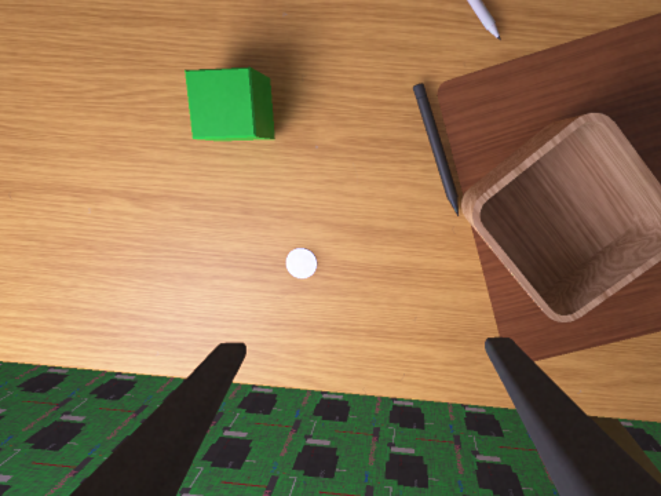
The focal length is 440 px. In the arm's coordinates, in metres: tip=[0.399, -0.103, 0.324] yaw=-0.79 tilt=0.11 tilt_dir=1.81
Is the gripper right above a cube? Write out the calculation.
Cube: at (230, 104)
Spot straight below the gripper: (396, 213)
Gap right in the image ≈ -0.106 m
Gap up in the image ≈ 0.076 m
Image right, in the arm's axes = (cos(yaw), sin(yaw)) = (cos(-0.79), sin(-0.79)) = (0.704, -0.710)
Image up, in the arm's axes = (-sin(yaw), cos(yaw)) = (0.710, 0.704)
Move = gap right × image right + gap up × image up = -0.106 × (0.704, -0.710) + 0.076 × (0.710, 0.704) = (-0.021, 0.129) m
Target = tip + move = (0.399, -0.103) + (-0.021, 0.129) = (0.378, 0.026) m
Distance to move = √((-0.021)² + 0.129²) = 0.131 m
Lined up (within 0.02 m)? 0.131 ≥ 0.02, so no
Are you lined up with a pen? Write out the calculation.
Pen: at (437, 145)
Spot straight below the gripper: (396, 213)
Gap right in the image ≈ 0.029 m
Gap up in the image ≈ 0.051 m
Image right, in the arm's axes = (cos(yaw), sin(yaw)) = (cos(-0.79), sin(-0.79)) = (0.704, -0.710)
Image up, in the arm's axes = (-sin(yaw), cos(yaw)) = (0.710, 0.704)
Move = gap right × image right + gap up × image up = 0.029 × (0.704, -0.710) + 0.051 × (0.710, 0.704) = (0.057, 0.015) m
Target = tip + move = (0.399, -0.103) + (0.057, 0.015) = (0.456, -0.088) m
Distance to move = √(0.057² + 0.015²) = 0.059 m
Lined up (within 0.02 m)? 0.059 ≥ 0.02, so no
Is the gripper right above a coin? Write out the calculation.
Coin: at (302, 262)
Spot straight below the gripper: (396, 213)
Gap right in the image ≈ -0.073 m
Gap up in the image ≈ -0.039 m
Image right, in the arm's axes = (cos(yaw), sin(yaw)) = (cos(-0.79), sin(-0.79)) = (0.704, -0.710)
Image up, in the arm's axes = (-sin(yaw), cos(yaw)) = (0.710, 0.704)
Move = gap right × image right + gap up × image up = -0.073 × (0.704, -0.710) + (-0.039) × (0.710, 0.704) = (-0.079, 0.024) m
Target = tip + move = (0.399, -0.103) + (-0.079, 0.024) = (0.320, -0.079) m
Distance to move = √((-0.079)² + 0.024²) = 0.083 m
Lined up (within 0.02 m)? 0.083 ≥ 0.02, so no
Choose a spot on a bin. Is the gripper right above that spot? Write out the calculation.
Bin: at (574, 215)
Spot straight below the gripper: (396, 213)
Gap right in the image ≈ 0.133 m
Gap up in the image ≈ 0.001 m
Image right, in the arm's axes = (cos(yaw), sin(yaw)) = (cos(-0.79), sin(-0.79)) = (0.704, -0.710)
Image up, in the arm's axes = (-sin(yaw), cos(yaw)) = (0.710, 0.704)
Move = gap right × image right + gap up × image up = 0.133 × (0.704, -0.710) + 0.001 × (0.710, 0.704) = (0.094, -0.094) m
Target = tip + move = (0.399, -0.103) + (0.094, -0.094) = (0.493, -0.197) m
Distance to move = √(0.094² + (-0.094)²) = 0.133 m
Lined up (within 0.02 m)? 0.133 ≥ 0.02, so no
